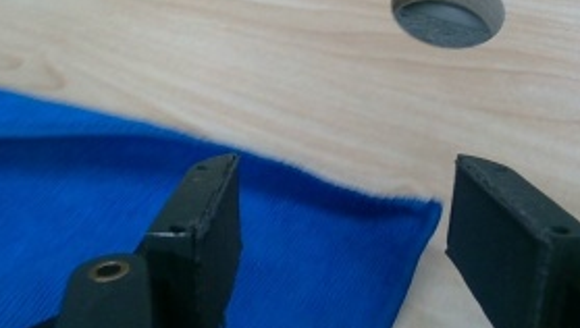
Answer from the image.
When you look at this picture and think about how far things are from the camera, which would you say is nearer, the spot at pixel (425, 322) or the spot at pixel (44, 169)? Use a full sentence. Answer: From the camera's viewpoint, the closer of the spot at pixel (425, 322) and the spot at pixel (44, 169) is the spot at pixel (425, 322).
Depth estimate for the spot at pixel (562, 30), please. A rough figure will do. Use a full sentence. Answer: The range from the camera to the spot at pixel (562, 30) is 19 centimeters.
Distance to the spot at pixel (416, 1) exceeds distance to the spot at pixel (350, 322) by how much? A rough figure will do. Use a full sentence. Answer: Measured from the camera, the spot at pixel (416, 1) sits behind the spot at pixel (350, 322) by 7 centimeters.
Distance between the spot at pixel (350, 322) and the spot at pixel (556, 196) please
A rough figure will do. Use a full sentence. Answer: The estimated distance from the spot at pixel (556, 196) to the spot at pixel (350, 322) is 8 centimeters.
